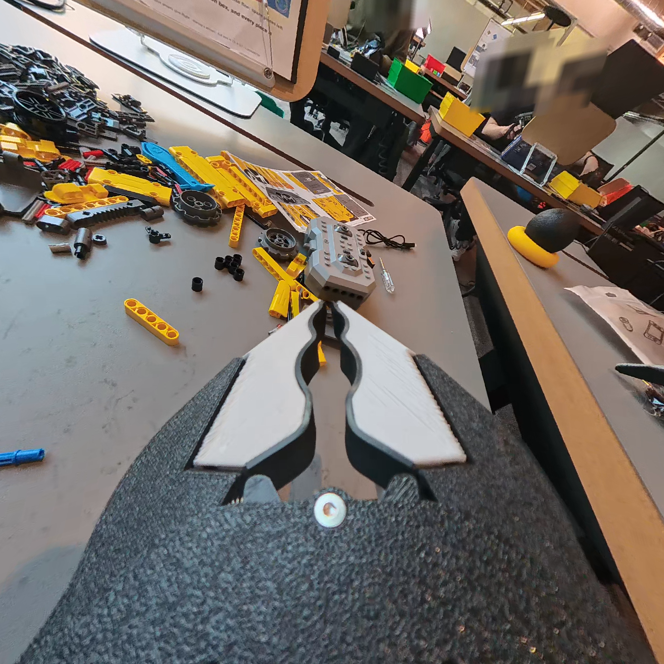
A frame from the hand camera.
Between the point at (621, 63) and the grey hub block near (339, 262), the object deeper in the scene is the point at (621, 63).
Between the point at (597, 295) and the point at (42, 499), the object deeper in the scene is the point at (597, 295).
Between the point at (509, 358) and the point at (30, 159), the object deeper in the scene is the point at (509, 358).
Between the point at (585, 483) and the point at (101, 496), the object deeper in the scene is the point at (585, 483).
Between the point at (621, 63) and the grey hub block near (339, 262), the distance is 168.5 cm.
